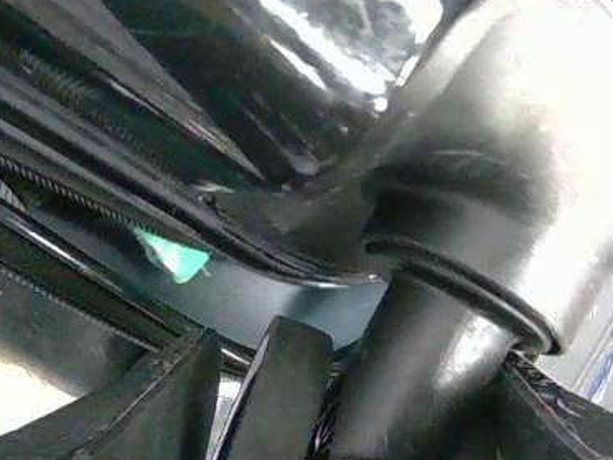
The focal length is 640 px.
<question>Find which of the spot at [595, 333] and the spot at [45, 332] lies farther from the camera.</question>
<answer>The spot at [595, 333]</answer>
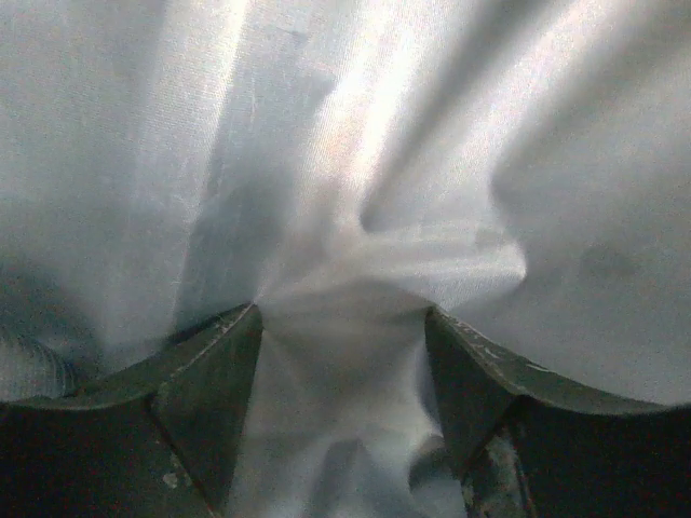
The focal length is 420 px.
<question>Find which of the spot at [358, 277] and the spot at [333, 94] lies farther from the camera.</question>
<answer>The spot at [358, 277]</answer>
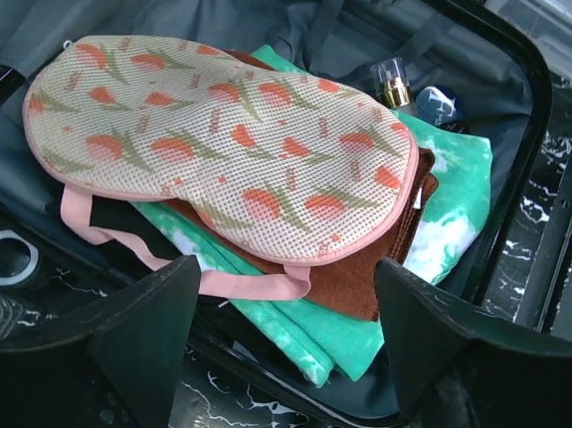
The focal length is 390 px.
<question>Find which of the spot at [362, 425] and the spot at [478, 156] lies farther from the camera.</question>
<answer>The spot at [478, 156]</answer>
